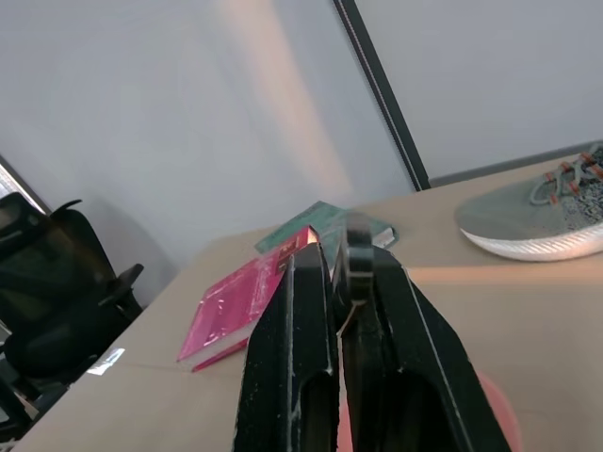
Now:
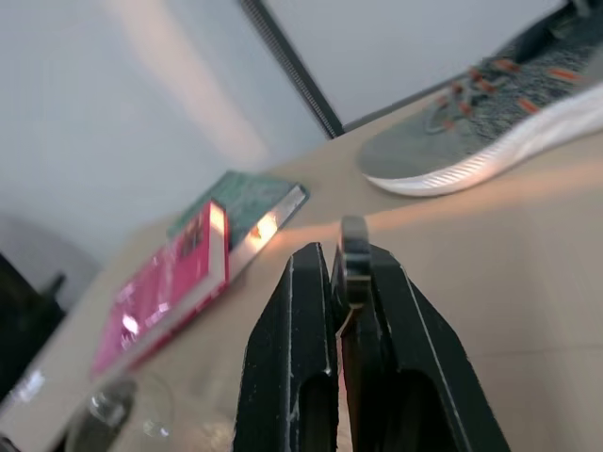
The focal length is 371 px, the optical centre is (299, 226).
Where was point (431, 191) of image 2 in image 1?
[527, 256]
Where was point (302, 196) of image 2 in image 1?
[392, 237]
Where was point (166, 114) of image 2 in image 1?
[268, 142]
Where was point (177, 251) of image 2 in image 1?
[272, 266]
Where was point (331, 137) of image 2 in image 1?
[417, 188]
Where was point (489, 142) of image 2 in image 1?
[594, 222]
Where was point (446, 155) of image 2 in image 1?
[547, 226]
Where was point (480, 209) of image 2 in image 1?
[577, 282]
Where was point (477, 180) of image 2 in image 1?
[575, 254]
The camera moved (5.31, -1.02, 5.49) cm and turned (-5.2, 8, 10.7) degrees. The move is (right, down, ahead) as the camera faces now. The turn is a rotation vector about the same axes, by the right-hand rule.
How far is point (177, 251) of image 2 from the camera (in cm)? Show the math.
In image 1: (272, 266)
Lens distortion: small
With the camera's turn undone = (272, 266) rotated by (5.2, -8, -10.7) degrees = (225, 242)
Parallax in x = 225 − 177 = 48 px
Pixels from centre = 225 − 299 = -74 px
Depth = (focal length × move right − pixels from centre × move ahead) / parallax = (371 × 5.31 − (-74) × 5.49) / 48 = (1970.01 − (-406.26)) / 48 = 2376.27 / 48 = 49.5 cm
